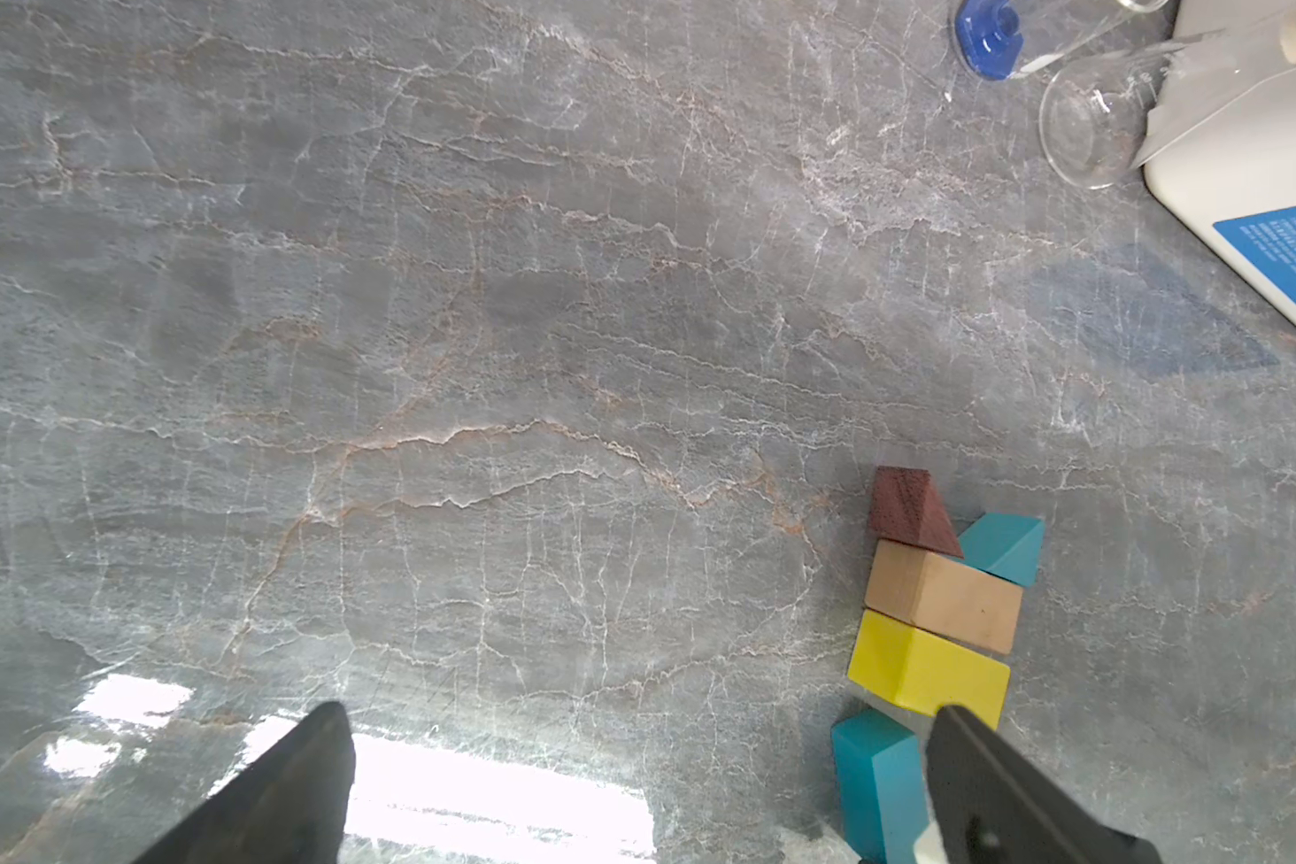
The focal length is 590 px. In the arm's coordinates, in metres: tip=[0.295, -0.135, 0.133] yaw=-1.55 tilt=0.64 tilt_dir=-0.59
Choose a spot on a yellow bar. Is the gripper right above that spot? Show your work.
Yellow bar: pixel (921, 677)
Spot straight below the gripper: (493, 570)
Error right in the image: about 0.165 m
Error up in the image: about -0.047 m
Image right, in the arm's axes = (cos(yaw), sin(yaw)) = (cos(-1.55), sin(-1.55)) = (0.021, -1.000)
Image up, in the arm's axes = (-sin(yaw), cos(yaw)) = (1.000, 0.021)
Move = error right * image right + error up * image up = 0.165 * (0.021, -1.000) + (-0.047) * (1.000, 0.021) = (-0.044, -0.166) m
Goal = tip + move = (0.295, -0.135) + (-0.044, -0.166) = (0.251, -0.301) m
Distance to move = sqrt((-0.044)^2 + (-0.166)^2) = 0.172 m
Lined up (within 0.02 m)? 0.172 >= 0.02, so no
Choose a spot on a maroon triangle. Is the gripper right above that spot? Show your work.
Maroon triangle: pixel (906, 509)
Spot straight below the gripper: (493, 570)
Error right in the image: about 0.167 m
Error up in the image: about 0.016 m
Image right, in the arm's axes = (cos(yaw), sin(yaw)) = (cos(-1.55), sin(-1.55)) = (0.021, -1.000)
Image up, in the arm's axes = (-sin(yaw), cos(yaw)) = (1.000, 0.021)
Move = error right * image right + error up * image up = 0.167 * (0.021, -1.000) + 0.016 * (1.000, 0.021) = (0.020, -0.167) m
Goal = tip + move = (0.295, -0.135) + (0.020, -0.167) = (0.315, -0.302) m
Distance to move = sqrt(0.020^2 + (-0.167)^2) = 0.168 m
Lined up (within 0.02 m)? 0.168 >= 0.02, so no
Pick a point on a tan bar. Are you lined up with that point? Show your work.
Tan bar: pixel (946, 597)
Spot straight below the gripper: (493, 570)
Error right in the image: about 0.180 m
Error up in the image: about -0.019 m
Image right, in the arm's axes = (cos(yaw), sin(yaw)) = (cos(-1.55), sin(-1.55)) = (0.021, -1.000)
Image up, in the arm's axes = (-sin(yaw), cos(yaw)) = (1.000, 0.021)
Move = error right * image right + error up * image up = 0.180 * (0.021, -1.000) + (-0.019) * (1.000, 0.021) = (-0.015, -0.180) m
Goal = tip + move = (0.295, -0.135) + (-0.015, -0.180) = (0.280, -0.315) m
Distance to move = sqrt((-0.015)^2 + (-0.180)^2) = 0.181 m
Lined up (within 0.02 m)? 0.181 >= 0.02, so no
